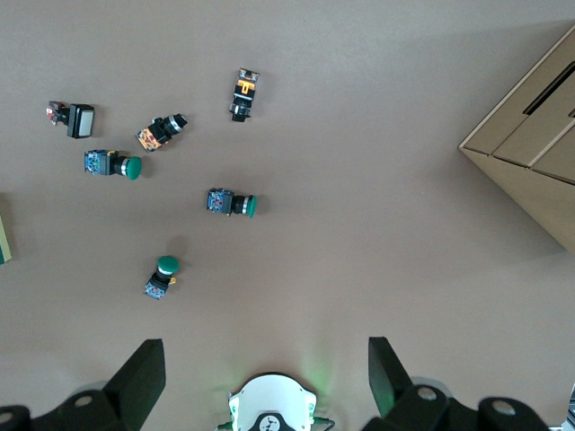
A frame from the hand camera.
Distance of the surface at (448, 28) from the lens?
511mm
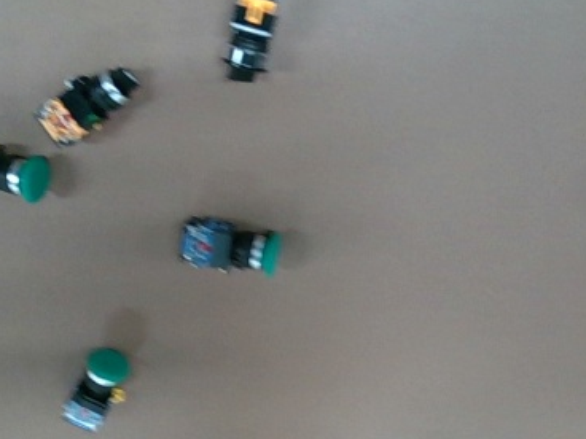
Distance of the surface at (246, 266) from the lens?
507mm
